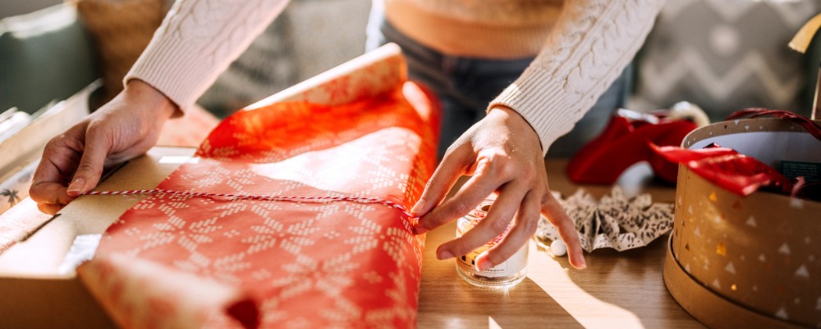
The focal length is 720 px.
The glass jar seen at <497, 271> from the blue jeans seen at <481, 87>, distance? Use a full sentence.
The real-world distance between the glass jar seen at <497, 271> and the blue jeans seen at <481, 87> is approximately 40.2 cm.
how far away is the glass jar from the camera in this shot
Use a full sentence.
The camera's distance to the glass jar comes out to 56.1 cm.
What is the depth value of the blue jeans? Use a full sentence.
From where the picture was taken, the blue jeans are about 91.9 cm away.
